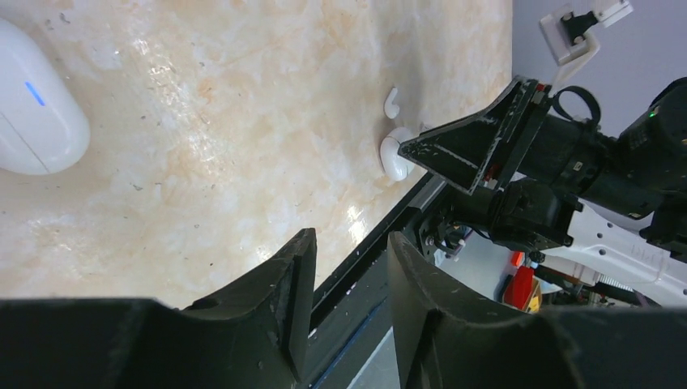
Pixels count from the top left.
farther item, the surface at (640, 360) vs the surface at (476, 195):
surface at (476, 195)
estimated depth of the surface at (130, 241) (metres):
0.206
the surface at (232, 20) distance to camera (metres):
0.222
lens-to-surface at (629, 269) distance (metres):
0.401
point-to-point distance the surface at (88, 130)–the surface at (130, 241) (metres):
0.072
distance between the surface at (232, 20) and the surface at (476, 195) (metres):
0.374
